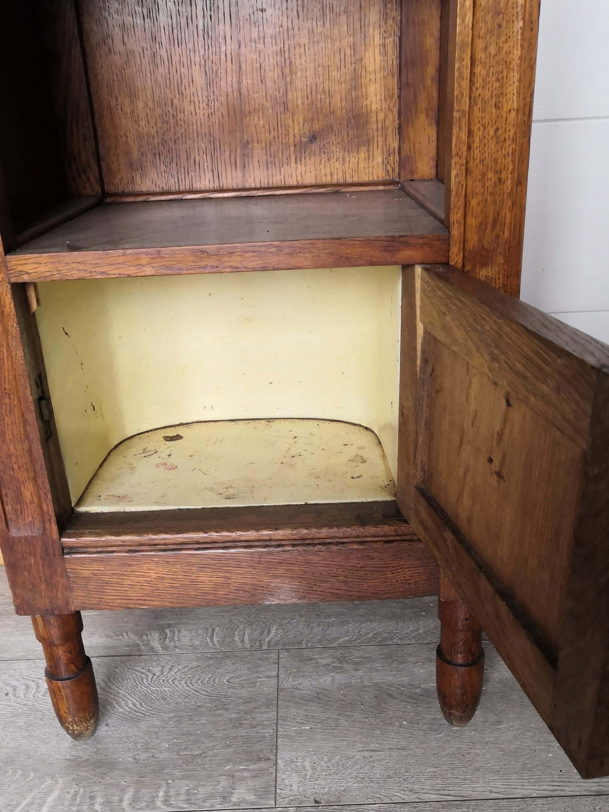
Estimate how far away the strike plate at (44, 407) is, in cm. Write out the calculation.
Edge pixels: (38, 373), (50, 438)
Actual span ≈ 4.8 cm
Span in the image = √((50 − 38)² + (438 − 373)²) = 66 px
Focal length ≈ 800 px
Depth = focal length × actual span / span in the image = 800 × 4.8 / 66 = 58.2 cm
